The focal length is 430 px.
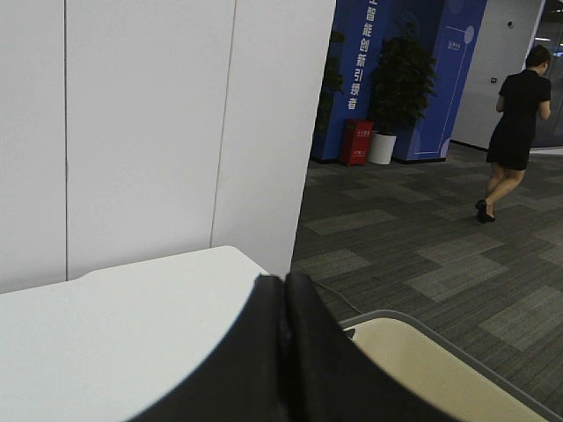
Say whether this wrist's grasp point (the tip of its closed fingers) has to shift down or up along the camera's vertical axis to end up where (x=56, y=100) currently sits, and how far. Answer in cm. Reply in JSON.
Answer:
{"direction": "up", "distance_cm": 22.3}

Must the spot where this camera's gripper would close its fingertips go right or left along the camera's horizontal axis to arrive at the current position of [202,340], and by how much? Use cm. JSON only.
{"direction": "left", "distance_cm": 15.5}

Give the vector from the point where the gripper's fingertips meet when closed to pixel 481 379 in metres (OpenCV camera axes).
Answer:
(0.280, 0.229, 0.487)

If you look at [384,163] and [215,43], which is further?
[384,163]

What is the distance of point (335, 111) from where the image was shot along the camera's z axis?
5347 mm

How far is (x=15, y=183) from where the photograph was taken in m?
0.922

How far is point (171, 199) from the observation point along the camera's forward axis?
3.907 ft

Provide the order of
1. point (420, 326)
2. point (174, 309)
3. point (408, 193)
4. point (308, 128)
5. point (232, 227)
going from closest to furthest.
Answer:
point (420, 326), point (174, 309), point (232, 227), point (308, 128), point (408, 193)

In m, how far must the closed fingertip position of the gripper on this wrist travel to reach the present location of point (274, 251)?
1.469

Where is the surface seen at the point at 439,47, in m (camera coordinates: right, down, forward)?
(2.069, -1.879, 5.678)

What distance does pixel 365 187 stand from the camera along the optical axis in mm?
4747

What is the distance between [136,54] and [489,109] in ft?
24.668

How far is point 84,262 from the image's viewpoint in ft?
3.542

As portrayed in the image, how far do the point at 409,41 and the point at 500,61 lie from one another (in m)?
2.620

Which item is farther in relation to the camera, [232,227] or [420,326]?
[232,227]

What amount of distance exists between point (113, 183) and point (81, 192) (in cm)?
7.5

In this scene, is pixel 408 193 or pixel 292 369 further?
pixel 408 193

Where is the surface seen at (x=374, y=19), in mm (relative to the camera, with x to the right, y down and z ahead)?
(1128, -2058, 5225)

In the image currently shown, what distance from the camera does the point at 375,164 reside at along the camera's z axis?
5.787 m

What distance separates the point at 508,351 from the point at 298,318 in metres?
2.592

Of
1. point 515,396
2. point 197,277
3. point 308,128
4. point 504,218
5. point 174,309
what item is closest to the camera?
point 515,396

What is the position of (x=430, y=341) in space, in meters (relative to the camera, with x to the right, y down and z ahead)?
(0.226, 0.225, 0.656)

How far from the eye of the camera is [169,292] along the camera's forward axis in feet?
3.382

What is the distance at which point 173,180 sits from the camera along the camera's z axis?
1.175 m

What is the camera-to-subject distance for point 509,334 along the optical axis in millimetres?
2414

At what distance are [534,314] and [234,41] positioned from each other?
2.517 meters

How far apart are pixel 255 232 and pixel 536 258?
116.67 inches
